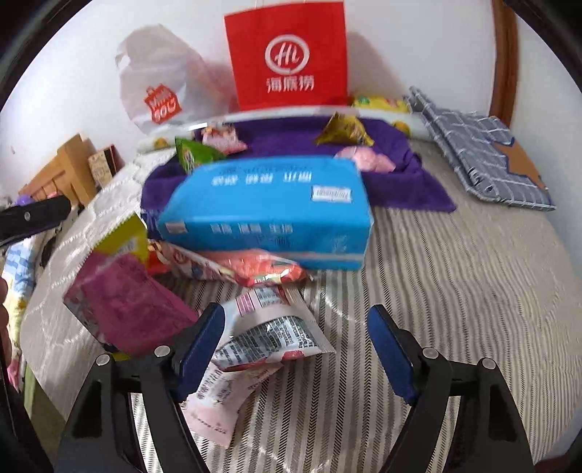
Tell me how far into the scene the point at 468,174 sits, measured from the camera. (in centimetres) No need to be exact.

23 centimetres.

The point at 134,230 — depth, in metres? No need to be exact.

0.13 metres.

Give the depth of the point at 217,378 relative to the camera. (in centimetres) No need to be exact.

11 centimetres.

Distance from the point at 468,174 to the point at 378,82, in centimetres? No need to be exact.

36 centimetres.

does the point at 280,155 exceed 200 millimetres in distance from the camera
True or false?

True.

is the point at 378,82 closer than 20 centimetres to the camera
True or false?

False.

